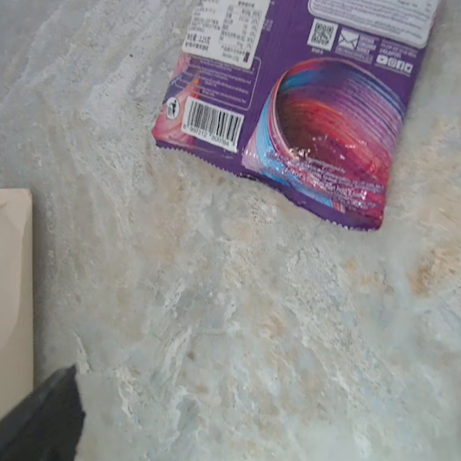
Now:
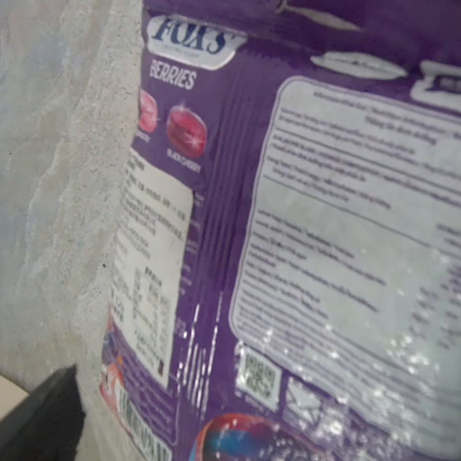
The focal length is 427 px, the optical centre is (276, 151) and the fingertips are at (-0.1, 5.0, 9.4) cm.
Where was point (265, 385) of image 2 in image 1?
[326, 37]
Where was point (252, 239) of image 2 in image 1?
out of view
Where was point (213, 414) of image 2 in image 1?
[287, 68]
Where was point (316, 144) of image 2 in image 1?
out of view
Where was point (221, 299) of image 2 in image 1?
out of view
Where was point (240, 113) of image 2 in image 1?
out of view
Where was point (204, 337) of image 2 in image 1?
[286, 24]
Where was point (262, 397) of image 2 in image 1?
[323, 45]
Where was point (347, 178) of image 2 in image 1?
out of view
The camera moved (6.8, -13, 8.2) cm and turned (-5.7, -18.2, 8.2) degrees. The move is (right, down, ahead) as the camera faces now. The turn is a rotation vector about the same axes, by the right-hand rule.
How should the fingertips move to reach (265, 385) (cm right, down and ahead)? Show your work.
In image 1: (326, 37)
Lens distortion: small
With the camera's turn undone = (326, 37) rotated by (5.7, 18.2, -8.2) degrees = (455, -40)
Parallax in y = -40 − 385 = -425 px
Pixels from centre = -40 − 151 = -191 px
Depth = (focal length × move down − pixels from centre × move ahead) ÷ parallax = (427 × (-13) − (-191) × 8.2) ÷ (-425) = (-5551 − (-1566.2)) ÷ (-425) = -3984.8 ÷ (-425) = 9.4 cm
Right of the camera ≈ -0.2 cm
Down from the camera ≈ 4.8 cm
Offset = (right, down, depth) − fingertips = (-0.2, 4.8, 9.4) − (-0.1, 5.0, 9.4) = (-0.1, -0.2, 0.0) cm
Is that point where the fingertips would close? yes
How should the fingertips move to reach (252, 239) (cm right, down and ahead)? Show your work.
In image 1: out of view, so can't triangulate
Depth by eye ≈ 9.8 cm
Right of the camera = (x − centre x) × depth ÷ focal length = (252 − 276) × 9.8 ÷ 427 = -0.6 cm
Down from the camera = (y − centre y) × depth ÷ focal length = (239 − 151) × 9.8 ÷ 427 = 2.0 cm
Offset = (right, down, depth) − fingertips = (-0.6, 2.0, 9.8) − (-0.1, 5.0, 9.4) = (-0.5, -3.0, 0.4) cm
Is that point where the fingertips would close? no
